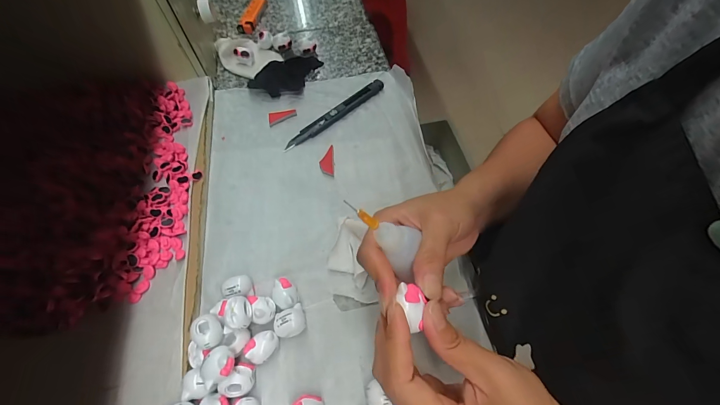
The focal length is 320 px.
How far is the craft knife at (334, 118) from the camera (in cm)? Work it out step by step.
Opposite edges: (285, 149), (382, 82)
Actual size across the view ≈ 14.0 cm
Apparent size = √((382 - 285)² + (149 - 82)²) = 118 px
Depth = focal length · actual size / apparent size = 320 · 14.0 / 118 = 38.0 cm
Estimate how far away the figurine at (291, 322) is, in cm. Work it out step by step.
Opposite edges: (274, 331), (305, 315)
Actual size across the view ≈ 2.8 cm
Apparent size = √((305 - 274)² + (331 - 315)²) = 35 px
Depth = focal length · actual size / apparent size = 320 · 2.8 / 35 = 25.6 cm
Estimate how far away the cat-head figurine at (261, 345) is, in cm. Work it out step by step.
Opposite edges: (274, 332), (248, 361)
Actual size across the view ≈ 3.0 cm
Apparent size = √((274 - 248)² + (361 - 332)²) = 39 px
Depth = focal length · actual size / apparent size = 320 · 3.0 / 39 = 24.6 cm
